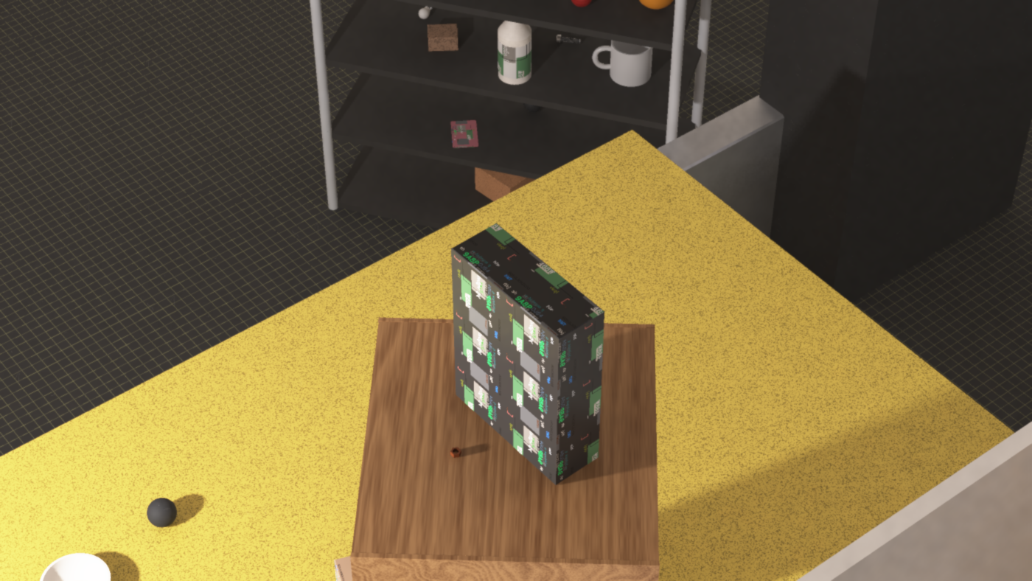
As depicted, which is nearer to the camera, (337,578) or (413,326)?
(413,326)

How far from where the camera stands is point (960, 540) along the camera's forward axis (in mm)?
2054

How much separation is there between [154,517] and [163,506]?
0.73 inches

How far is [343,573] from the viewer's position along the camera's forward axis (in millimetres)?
2411

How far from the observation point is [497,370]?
2.007 metres

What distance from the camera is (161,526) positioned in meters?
2.664

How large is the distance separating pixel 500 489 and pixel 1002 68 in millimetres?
2310

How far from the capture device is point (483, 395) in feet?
6.756

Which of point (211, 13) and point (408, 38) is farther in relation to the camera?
point (211, 13)

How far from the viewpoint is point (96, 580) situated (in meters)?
2.610

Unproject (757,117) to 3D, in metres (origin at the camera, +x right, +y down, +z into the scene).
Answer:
(0.476, -0.341, 3.961)

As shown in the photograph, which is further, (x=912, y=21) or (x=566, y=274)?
(x=912, y=21)

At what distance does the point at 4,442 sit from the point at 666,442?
1.647 m

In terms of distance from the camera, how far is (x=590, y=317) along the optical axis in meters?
1.894

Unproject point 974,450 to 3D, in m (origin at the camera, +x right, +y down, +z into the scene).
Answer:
(0.633, 0.222, 2.776)

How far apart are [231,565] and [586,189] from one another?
2.901 ft

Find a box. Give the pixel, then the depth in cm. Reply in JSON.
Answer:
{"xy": [527, 352], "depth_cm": 193.6}

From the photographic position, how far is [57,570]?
8.551 feet
